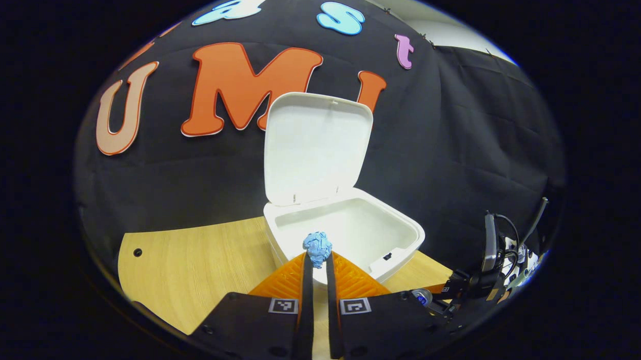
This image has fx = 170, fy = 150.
Q: Work out how far the crumpled paper located at column 318, row 247 is from point column 245, row 180. In metres, please. Number only.
A: 0.414
Q: Checking: how far is the crumpled paper located at column 318, row 247 from my camera right now (metres)? Number only.
A: 0.128
Q: Depth of point column 211, row 193 from the viewer (metres)? Number only.
A: 0.431
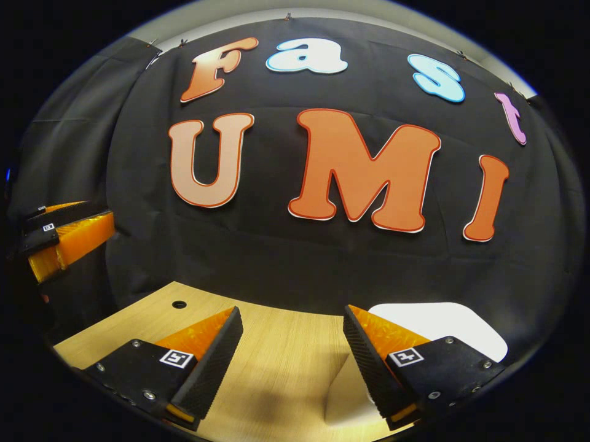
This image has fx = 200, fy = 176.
Q: Work out how far the wooden table located at column 276, row 356 is from point column 259, row 242. In metres, please. Number only.
A: 0.361
Q: Checking: how far is the wooden table located at column 276, row 356 from my camera right now (metres)? Number only.
A: 0.385
Q: Depth of point column 219, row 340 from the viewer (metres)? Number only.
A: 0.089
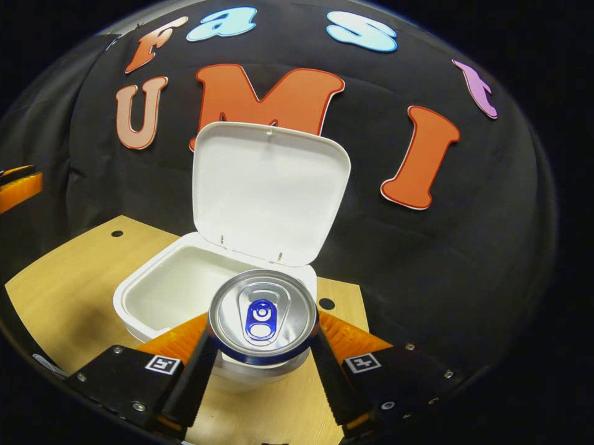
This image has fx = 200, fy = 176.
Q: Work out how far point column 260, row 129 is from the blue pop can located at column 262, row 315. In metres, please. Number only.
A: 0.204
Q: Checking: how far is point column 120, row 338 from my camera right now (metres)? Number only.
A: 0.227
Q: Depth of point column 288, row 200 from the viewer (metres)? Number only.
A: 0.238
